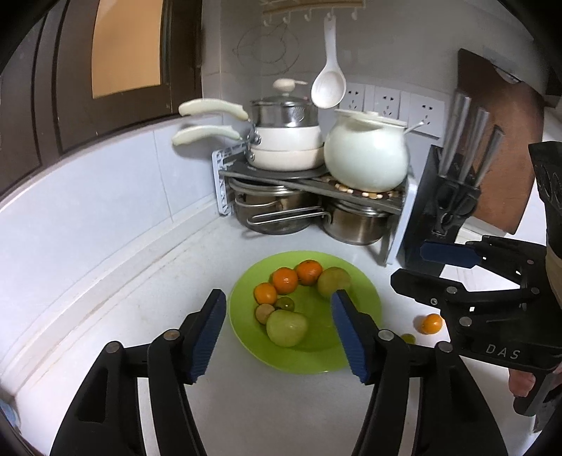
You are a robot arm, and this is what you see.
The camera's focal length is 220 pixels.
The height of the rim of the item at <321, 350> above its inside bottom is 0.6 in.
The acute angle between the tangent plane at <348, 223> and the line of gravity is 3 degrees.
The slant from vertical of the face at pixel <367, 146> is 10 degrees.
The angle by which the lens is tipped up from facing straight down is 57 degrees.
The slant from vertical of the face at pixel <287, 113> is 9 degrees.
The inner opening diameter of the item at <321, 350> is 7.9 in.
